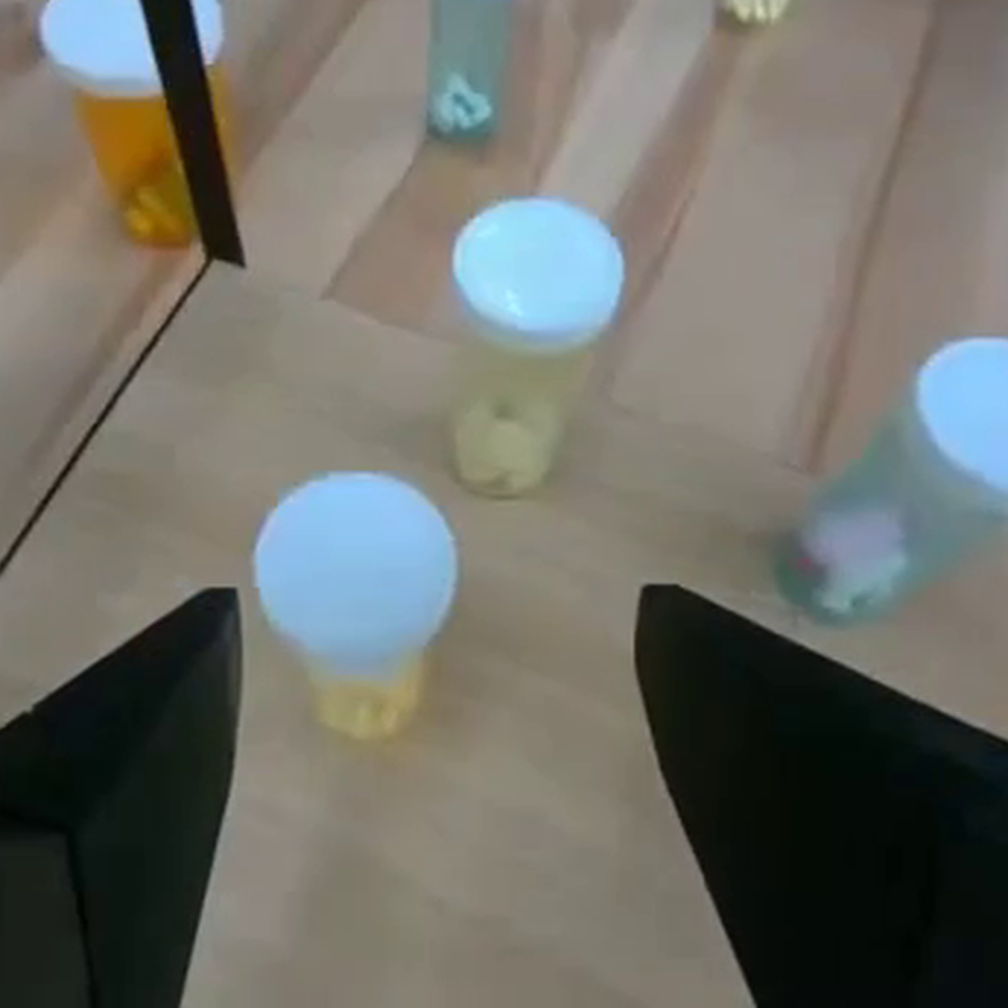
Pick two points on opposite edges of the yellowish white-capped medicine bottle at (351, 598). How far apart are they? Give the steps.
True size ~ 2.6 cm
Edge pixels: (252, 564), (440, 630)
Size in the image = sqrt((440 - 252)**2 + (630 - 564)**2) = 199 px
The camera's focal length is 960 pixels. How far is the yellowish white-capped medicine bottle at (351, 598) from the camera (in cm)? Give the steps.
Depth = focal length * true size / size in the image = 960 * 2.6 / 199 = 12.5 cm
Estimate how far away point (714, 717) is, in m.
0.089
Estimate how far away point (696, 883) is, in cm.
16.2
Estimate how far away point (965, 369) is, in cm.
13.7
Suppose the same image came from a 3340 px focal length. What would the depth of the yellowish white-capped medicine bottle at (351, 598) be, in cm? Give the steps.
Depth = focal length * true size / size in the image = 3340 * 2.6 / 199 = 43.6 cm
